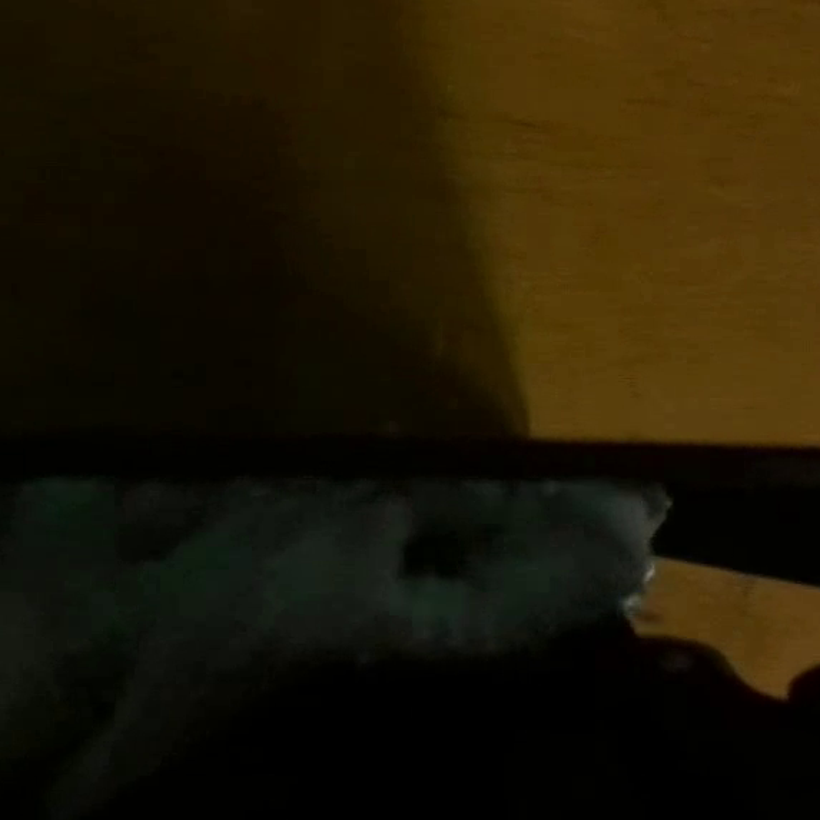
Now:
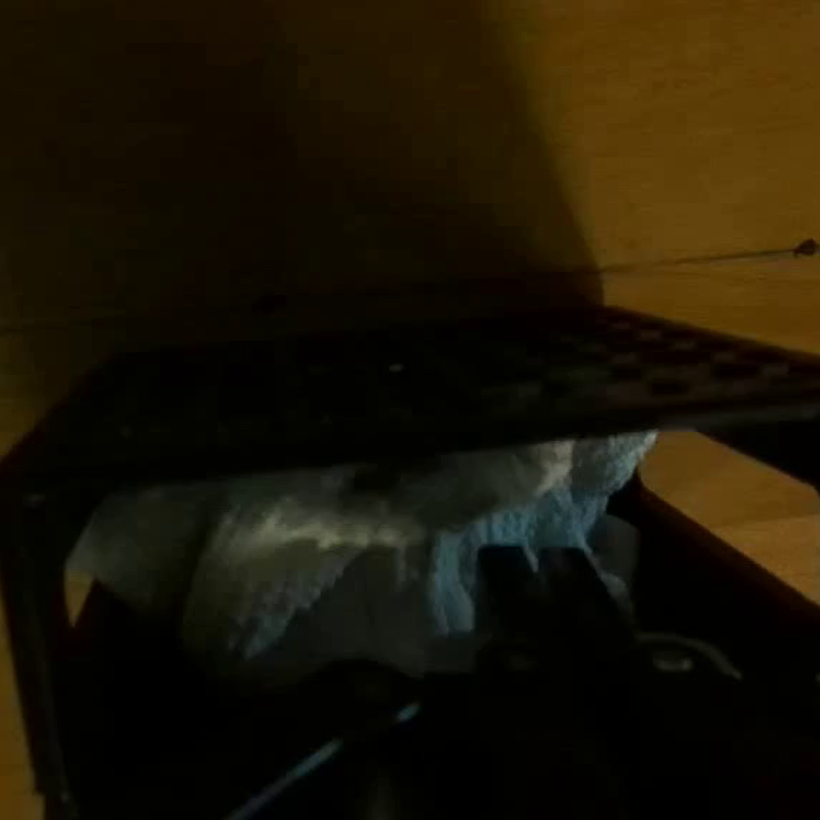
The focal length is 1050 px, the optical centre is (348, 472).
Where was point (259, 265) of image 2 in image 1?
[238, 410]
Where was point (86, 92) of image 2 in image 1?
[57, 179]
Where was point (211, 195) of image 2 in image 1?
[191, 321]
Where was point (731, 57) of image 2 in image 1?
[733, 259]
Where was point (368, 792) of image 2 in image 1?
on the gripper
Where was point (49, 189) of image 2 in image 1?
out of view
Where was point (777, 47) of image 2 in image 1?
[773, 257]
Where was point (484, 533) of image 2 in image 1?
moved
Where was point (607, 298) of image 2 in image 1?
hidden
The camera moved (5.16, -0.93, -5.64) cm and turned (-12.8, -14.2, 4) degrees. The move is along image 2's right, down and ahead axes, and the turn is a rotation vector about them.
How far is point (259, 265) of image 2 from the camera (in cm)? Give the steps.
In image 1: (238, 410)
Lens distortion: small
Without the rotation = (238, 410) rotated by (12.8, 14.2, -4) degrees = (489, 164)
Shift in x = 489 - 259 = 230 px
Pixels from centre = 489 - 348 = 141 px
Depth = (focal length * move right - pixels from centre * move ahead) / shift = (1050 * 5.16 - 141 * (-5.64)) / 230 = (5418 - (-795.24)) / 230 = 6213.24 / 230 = 27.0 cm
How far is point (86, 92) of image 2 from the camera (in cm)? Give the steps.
In image 1: (57, 179)
Lens distortion: small
Without the rotation = (57, 179) rotated by (12.8, 14.2, -4) degrees = (283, -64)
Shift in x = 283 - 86 = 197 px
Pixels from centre = 283 - 348 = -65 px
Depth = (focal length * move right - pixels from centre * move ahead) / shift = (1050 * 5.16 - (-65) * (-5.64)) / 197 = (5418 - 366.6) / 197 = 5051.4 / 197 = 25.6 cm
